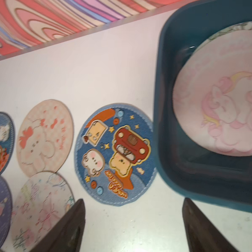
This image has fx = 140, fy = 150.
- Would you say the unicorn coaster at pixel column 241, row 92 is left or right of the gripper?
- Right, judging by the image.
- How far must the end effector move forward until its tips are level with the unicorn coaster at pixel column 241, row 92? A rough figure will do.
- 6in from the fingertips.
